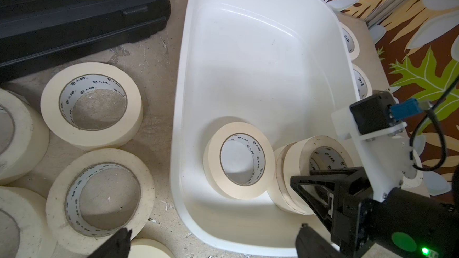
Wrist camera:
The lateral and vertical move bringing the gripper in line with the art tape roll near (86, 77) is 19 cm left and 5 cm up.
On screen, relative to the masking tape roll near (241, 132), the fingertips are lower.
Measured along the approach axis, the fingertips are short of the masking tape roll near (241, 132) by 20 cm.
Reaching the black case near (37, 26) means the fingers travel 21 cm left, 11 cm up and 18 cm forward.
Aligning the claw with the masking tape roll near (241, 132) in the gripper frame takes 4 cm right and 4 cm down.
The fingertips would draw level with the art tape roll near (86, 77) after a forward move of 19 cm.
